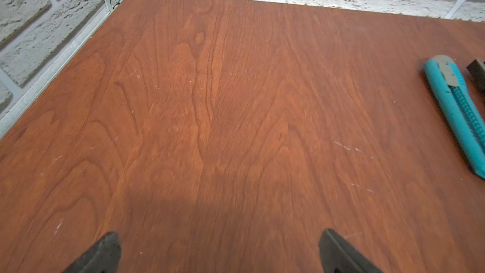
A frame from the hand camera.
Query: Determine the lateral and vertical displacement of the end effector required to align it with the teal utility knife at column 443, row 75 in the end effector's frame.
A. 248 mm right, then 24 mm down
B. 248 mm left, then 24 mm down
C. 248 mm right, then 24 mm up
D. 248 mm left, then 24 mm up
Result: C
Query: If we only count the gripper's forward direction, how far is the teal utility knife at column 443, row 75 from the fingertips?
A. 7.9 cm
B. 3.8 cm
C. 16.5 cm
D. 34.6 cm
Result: C
